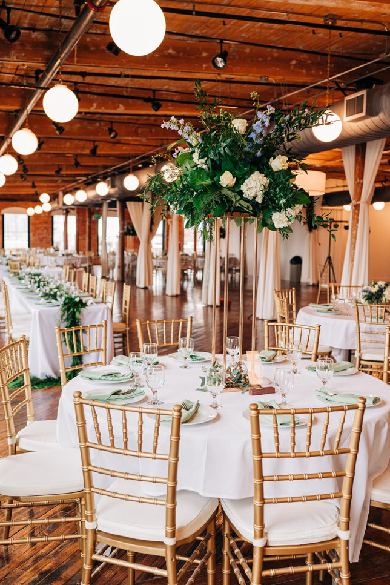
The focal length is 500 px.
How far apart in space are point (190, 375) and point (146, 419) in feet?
2.35

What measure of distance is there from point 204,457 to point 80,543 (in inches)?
35.0

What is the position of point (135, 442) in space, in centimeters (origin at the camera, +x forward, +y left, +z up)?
(223, 26, -66)

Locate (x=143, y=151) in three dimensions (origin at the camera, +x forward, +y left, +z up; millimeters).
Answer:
(12101, 1222, 3361)

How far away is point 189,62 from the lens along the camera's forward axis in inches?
237

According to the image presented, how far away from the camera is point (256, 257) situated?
2.78m

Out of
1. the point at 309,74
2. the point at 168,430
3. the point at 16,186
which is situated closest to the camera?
the point at 168,430

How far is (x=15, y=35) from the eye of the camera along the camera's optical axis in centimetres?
514

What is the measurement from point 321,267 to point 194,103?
1145cm

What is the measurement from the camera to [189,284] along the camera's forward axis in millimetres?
16584

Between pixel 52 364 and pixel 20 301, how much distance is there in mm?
2083

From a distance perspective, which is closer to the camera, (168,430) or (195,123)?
(168,430)

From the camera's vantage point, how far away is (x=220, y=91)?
23.8ft

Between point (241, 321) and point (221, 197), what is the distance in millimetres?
692

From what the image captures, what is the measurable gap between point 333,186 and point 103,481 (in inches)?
674

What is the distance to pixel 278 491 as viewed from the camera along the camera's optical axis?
2110 millimetres

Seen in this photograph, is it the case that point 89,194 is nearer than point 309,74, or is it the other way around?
point 309,74

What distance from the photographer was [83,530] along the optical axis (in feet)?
7.35

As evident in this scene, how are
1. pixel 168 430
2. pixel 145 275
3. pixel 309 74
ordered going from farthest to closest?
pixel 145 275 → pixel 309 74 → pixel 168 430

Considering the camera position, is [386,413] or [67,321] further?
[67,321]

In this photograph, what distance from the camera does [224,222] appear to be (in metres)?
2.77

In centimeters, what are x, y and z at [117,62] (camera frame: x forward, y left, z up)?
(586, 89, 265)

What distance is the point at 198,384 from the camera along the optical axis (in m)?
2.76
